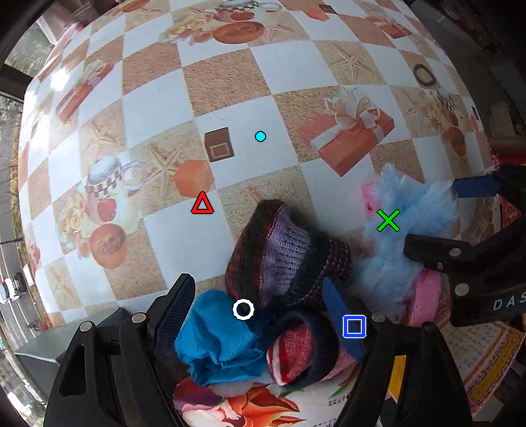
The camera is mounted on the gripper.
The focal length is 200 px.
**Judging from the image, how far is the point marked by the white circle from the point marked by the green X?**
They're about 10.7 cm apart.

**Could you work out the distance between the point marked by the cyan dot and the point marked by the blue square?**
Roughly 13.8 cm.

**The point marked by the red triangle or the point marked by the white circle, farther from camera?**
The point marked by the red triangle is the more distant one.

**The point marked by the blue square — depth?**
Estimated at 6.8 cm.

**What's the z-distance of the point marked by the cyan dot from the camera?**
Depth: 14.4 cm.

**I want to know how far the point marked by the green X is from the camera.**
It's about 11.1 cm away.

